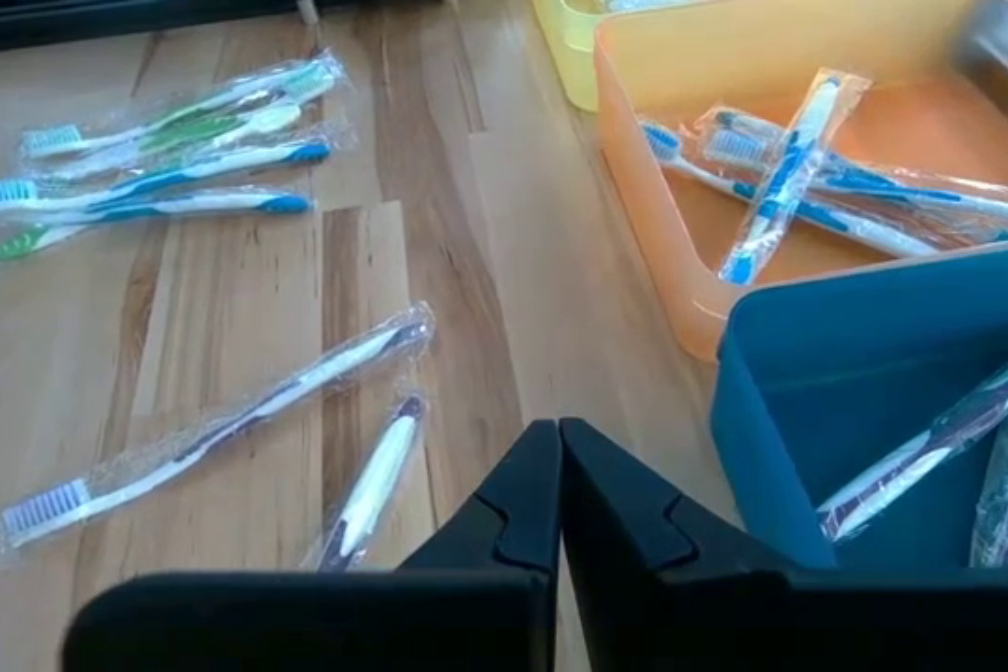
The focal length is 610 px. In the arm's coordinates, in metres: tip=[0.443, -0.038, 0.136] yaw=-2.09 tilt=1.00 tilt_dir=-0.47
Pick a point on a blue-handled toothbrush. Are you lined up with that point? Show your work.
Blue-handled toothbrush: pixel (876, 234)
Going straight down, the gripper lands at: (568, 611)
Error right in the image ~ 0.162 m
Error up in the image ~ 0.166 m
Image right, in the arm's axes = (cos(yaw), sin(yaw)) = (cos(-2.09), sin(-2.09)) = (-0.496, -0.868)
Image up, in the arm's axes = (-sin(yaw), cos(yaw)) = (0.868, -0.496)
Move = error right * image right + error up * image up = 0.162 * (-0.496, -0.868) + 0.166 * (0.868, -0.496) = (0.064, -0.223) m
Target = tip + move = (0.443, -0.038) + (0.064, -0.223) = (0.507, -0.261) m
Distance to move = sqrt(0.064**2 + (-0.223)**2) = 0.232 m
Lined up (within 0.02 m)? 0.232 >= 0.02, so no
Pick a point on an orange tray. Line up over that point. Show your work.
Orange tray: pixel (734, 53)
Going straight down, the gripper lands at: (568, 611)
Error right in the image ~ 0.111 m
Error up in the image ~ 0.282 m
Image right, in the arm's axes = (cos(yaw), sin(yaw)) = (cos(-2.09), sin(-2.09)) = (-0.496, -0.868)
Image up, in the arm's axes = (-sin(yaw), cos(yaw)) = (0.868, -0.496)
Move = error right * image right + error up * image up = 0.111 * (-0.496, -0.868) + 0.282 * (0.868, -0.496) = (0.190, -0.236) m
Target = tip + move = (0.443, -0.038) + (0.190, -0.236) = (0.633, -0.274) m
Distance to move = sqrt(0.190**2 + (-0.236)**2) = 0.303 m
Lined up before the move (within 0.02 m)? 0.303 >= 0.02, so no
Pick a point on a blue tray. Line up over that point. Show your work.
Blue tray: pixel (855, 351)
Going straight down, the gripper lands at: (568, 611)
Error right in the image ~ 0.126 m
Error up in the image ~ 0.095 m
Image right, in the arm's axes = (cos(yaw), sin(yaw)) = (cos(-2.09), sin(-2.09)) = (-0.496, -0.868)
Image up, in the arm's axes = (-sin(yaw), cos(yaw)) = (0.868, -0.496)
Move = error right * image right + error up * image up = 0.126 * (-0.496, -0.868) + 0.095 * (0.868, -0.496) = (0.020, -0.156) m
Target = tip + move = (0.443, -0.038) + (0.020, -0.156) = (0.463, -0.194) m
Distance to move = sqrt(0.020**2 + (-0.156)**2) = 0.157 m
Lined up before the move (within 0.02 m)? 0.157 >= 0.02, so no
